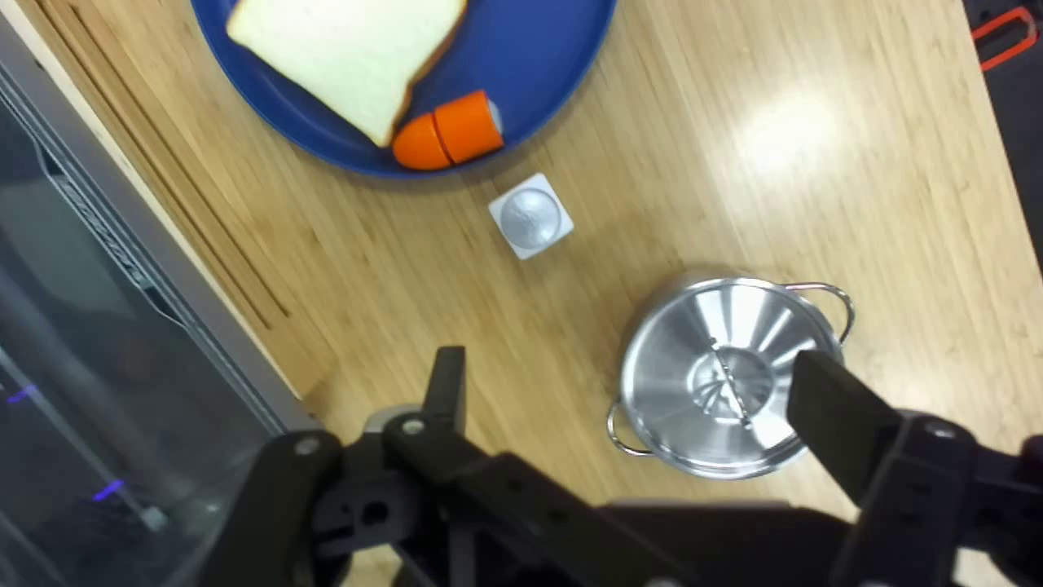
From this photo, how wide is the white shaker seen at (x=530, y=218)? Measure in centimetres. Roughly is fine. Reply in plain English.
The real-world width of the white shaker seen at (x=530, y=218) is close to 4 cm.
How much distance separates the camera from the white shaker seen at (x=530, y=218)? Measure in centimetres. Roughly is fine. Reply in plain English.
The range from the camera to the white shaker seen at (x=530, y=218) is 31 cm.
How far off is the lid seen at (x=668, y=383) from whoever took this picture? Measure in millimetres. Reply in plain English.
The lid seen at (x=668, y=383) sits 338 mm from the camera.
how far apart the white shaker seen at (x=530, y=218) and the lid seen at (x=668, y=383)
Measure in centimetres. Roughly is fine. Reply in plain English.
A straight line from the white shaker seen at (x=530, y=218) to the lid seen at (x=668, y=383) would be 12 cm long.
